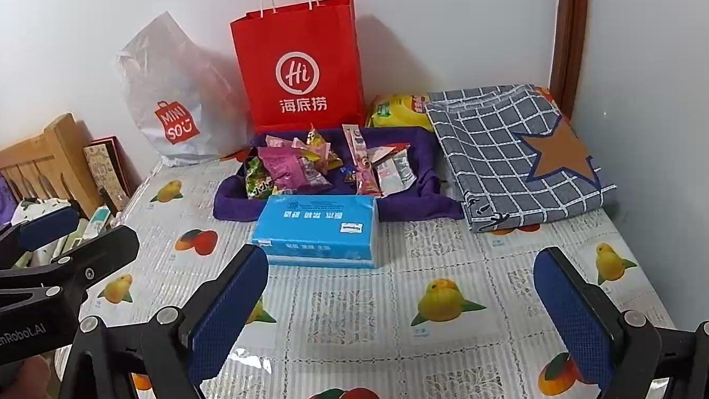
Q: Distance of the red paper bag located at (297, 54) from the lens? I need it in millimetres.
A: I'd estimate 532 millimetres.
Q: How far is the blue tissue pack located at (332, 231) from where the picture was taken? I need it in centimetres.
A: That's 37.0 centimetres.
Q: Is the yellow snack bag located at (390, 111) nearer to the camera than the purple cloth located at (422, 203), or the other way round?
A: The purple cloth is nearer the lens.
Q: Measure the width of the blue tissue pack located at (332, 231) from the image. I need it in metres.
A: My estimate is 0.092 metres.
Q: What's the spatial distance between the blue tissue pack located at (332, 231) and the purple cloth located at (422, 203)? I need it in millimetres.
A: Approximately 136 millimetres.
